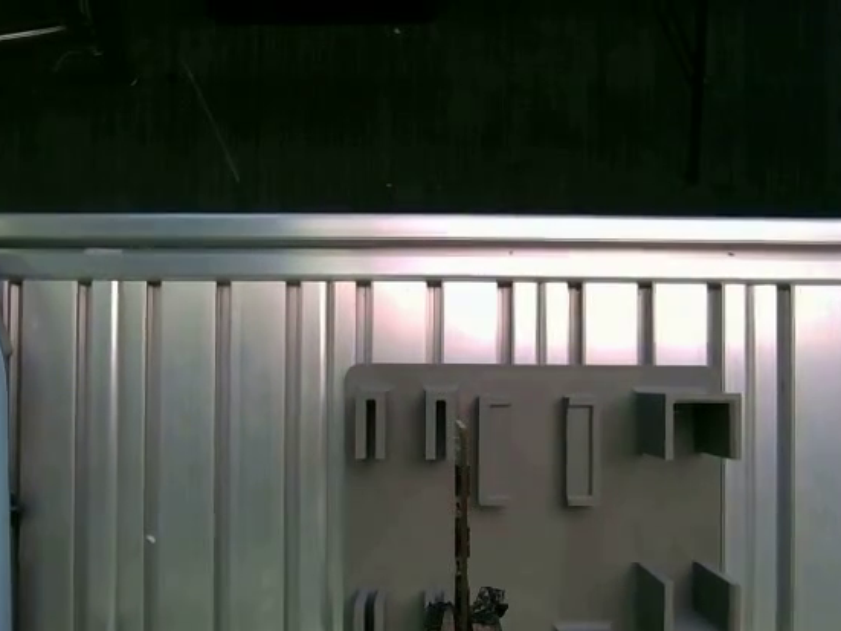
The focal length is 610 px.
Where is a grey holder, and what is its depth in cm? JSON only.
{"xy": [695, 423], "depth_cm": 33.1}
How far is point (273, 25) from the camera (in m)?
1.145
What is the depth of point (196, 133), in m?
1.138
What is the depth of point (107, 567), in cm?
33.8
